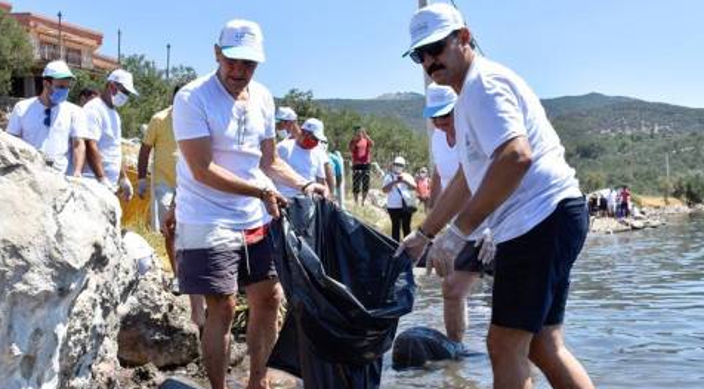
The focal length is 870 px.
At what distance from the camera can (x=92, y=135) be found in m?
6.03

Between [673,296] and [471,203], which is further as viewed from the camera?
[673,296]

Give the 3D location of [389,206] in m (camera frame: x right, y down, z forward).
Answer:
(0.51, 0.16, 11.77)

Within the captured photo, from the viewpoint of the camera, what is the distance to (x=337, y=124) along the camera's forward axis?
44.2 m

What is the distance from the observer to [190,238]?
394 cm

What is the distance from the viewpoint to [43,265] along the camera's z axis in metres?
2.48

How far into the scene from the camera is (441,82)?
10.9 feet

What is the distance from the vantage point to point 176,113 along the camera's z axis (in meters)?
3.92

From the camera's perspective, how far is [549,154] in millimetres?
3266

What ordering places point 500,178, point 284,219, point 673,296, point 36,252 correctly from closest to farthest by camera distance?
1. point 36,252
2. point 500,178
3. point 284,219
4. point 673,296

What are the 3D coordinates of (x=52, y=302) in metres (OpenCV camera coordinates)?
(-0.89, 0.32, 2.56)

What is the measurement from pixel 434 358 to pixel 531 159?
2.72m

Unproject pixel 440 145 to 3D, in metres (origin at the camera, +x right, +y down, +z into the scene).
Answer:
(0.56, -0.31, 5.53)

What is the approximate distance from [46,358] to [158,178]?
179 inches

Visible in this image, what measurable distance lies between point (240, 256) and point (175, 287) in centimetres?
202

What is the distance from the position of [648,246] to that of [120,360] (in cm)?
1609

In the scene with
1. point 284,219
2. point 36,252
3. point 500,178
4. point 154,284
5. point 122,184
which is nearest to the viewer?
point 36,252

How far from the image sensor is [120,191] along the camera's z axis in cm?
738

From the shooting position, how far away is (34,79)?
145ft

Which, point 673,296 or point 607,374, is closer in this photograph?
point 607,374

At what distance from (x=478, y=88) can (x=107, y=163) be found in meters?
4.19

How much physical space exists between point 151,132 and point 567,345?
3.51 meters

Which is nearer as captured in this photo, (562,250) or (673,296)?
(562,250)
